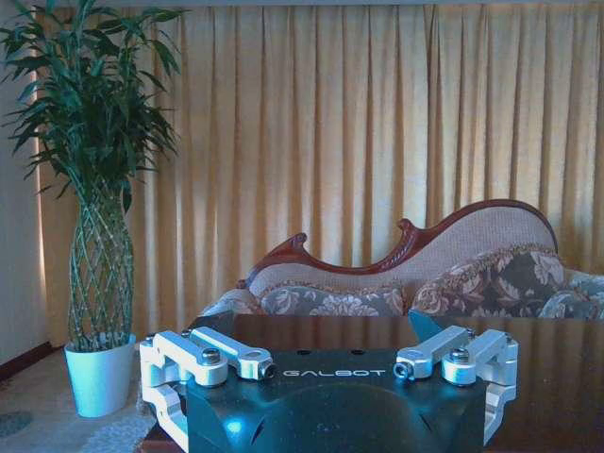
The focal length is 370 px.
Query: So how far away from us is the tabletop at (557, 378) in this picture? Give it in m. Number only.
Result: 0.54
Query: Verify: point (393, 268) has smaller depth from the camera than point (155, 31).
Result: yes
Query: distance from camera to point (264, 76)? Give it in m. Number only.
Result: 2.47
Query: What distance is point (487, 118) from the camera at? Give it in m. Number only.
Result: 2.49
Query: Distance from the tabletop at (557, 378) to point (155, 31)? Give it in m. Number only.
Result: 2.82
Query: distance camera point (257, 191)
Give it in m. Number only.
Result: 2.53
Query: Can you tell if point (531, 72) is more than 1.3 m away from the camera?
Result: yes
